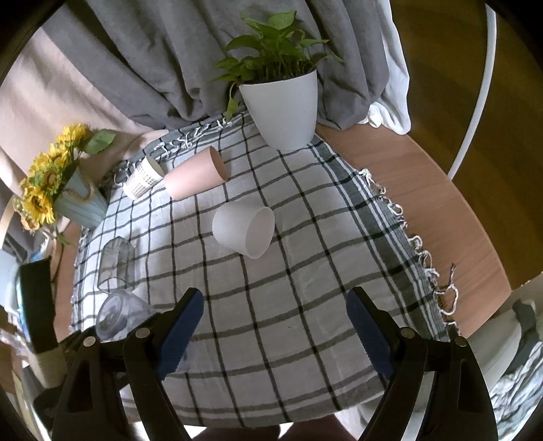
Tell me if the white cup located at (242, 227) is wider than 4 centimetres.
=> yes
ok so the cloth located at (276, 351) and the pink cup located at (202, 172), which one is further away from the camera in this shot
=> the pink cup
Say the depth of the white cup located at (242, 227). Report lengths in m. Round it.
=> ~0.24 metres
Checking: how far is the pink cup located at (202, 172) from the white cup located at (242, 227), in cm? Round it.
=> ~16 centimetres
